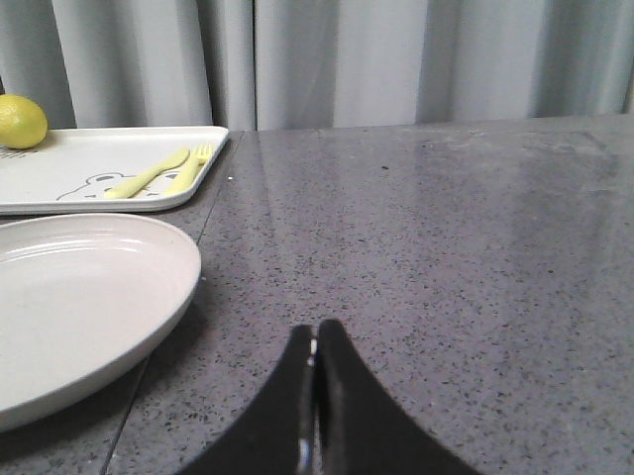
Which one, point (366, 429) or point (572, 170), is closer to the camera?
point (366, 429)

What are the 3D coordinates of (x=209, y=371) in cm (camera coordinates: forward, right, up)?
(24.2, -5.2, -7.2)

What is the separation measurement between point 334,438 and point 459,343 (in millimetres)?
199

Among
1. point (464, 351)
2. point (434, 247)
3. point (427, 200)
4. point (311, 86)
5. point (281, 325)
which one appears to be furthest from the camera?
point (311, 86)

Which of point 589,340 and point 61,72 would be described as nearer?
point 589,340

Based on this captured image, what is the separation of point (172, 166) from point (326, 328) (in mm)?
456

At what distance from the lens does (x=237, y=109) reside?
2.265ft

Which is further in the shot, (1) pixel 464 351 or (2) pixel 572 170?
(2) pixel 572 170

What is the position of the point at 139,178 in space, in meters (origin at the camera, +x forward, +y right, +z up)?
(0.485, -0.173, 0.047)

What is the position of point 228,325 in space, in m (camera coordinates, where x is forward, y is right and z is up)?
(0.276, -0.049, -0.056)

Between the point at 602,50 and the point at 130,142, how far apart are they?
65.5cm

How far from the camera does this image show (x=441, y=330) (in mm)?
266

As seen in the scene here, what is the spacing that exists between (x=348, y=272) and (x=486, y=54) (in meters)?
0.499

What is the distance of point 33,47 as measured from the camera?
677 millimetres

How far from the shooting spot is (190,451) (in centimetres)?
20.0

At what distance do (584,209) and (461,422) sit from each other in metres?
0.274

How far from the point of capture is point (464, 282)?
1.015 ft

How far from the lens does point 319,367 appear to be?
0.090 metres

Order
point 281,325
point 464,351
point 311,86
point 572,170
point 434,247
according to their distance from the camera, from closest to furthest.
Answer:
point 464,351 → point 281,325 → point 434,247 → point 572,170 → point 311,86

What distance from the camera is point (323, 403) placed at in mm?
87

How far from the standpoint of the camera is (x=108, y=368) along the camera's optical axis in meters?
0.209

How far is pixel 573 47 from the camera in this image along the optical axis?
2.279ft

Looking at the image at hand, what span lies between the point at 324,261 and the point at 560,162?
325 mm
